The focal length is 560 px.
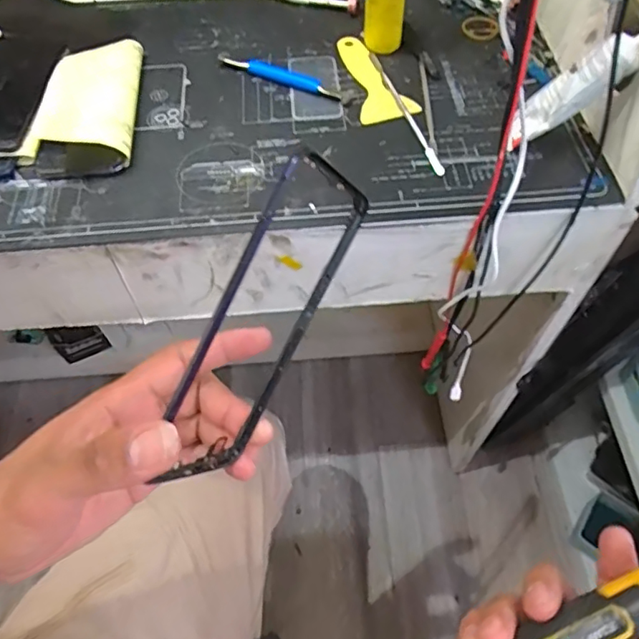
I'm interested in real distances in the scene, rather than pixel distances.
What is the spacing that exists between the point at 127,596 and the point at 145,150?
1.229 feet

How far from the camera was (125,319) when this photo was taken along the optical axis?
51.7cm

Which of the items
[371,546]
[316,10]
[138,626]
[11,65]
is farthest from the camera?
[371,546]

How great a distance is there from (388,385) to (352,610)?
42.3 cm

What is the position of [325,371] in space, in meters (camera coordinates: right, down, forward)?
(0.014, 0.111, 1.195)

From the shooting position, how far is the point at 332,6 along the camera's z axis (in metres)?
0.57

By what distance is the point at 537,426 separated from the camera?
3.303ft

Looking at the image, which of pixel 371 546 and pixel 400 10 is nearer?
pixel 400 10

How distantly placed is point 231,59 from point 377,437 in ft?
2.65

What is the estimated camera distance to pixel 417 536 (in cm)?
103.9

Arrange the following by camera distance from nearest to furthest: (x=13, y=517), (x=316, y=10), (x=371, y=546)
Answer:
(x=13, y=517), (x=316, y=10), (x=371, y=546)

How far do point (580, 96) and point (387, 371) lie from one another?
81.6cm

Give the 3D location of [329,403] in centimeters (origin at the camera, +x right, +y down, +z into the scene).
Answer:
(2.2, 17.6, 117.2)

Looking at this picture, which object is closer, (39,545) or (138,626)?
(39,545)

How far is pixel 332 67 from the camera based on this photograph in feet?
1.74

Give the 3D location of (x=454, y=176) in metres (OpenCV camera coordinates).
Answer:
(0.112, -0.119, 0.455)

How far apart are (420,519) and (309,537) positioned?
21.1 centimetres

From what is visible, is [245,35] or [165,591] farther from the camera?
[245,35]

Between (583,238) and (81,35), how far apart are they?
0.51 metres

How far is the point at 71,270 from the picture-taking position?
0.45 metres

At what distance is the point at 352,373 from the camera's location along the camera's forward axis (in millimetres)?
1190

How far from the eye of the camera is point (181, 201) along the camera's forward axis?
446 millimetres

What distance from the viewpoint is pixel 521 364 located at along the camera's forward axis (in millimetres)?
683
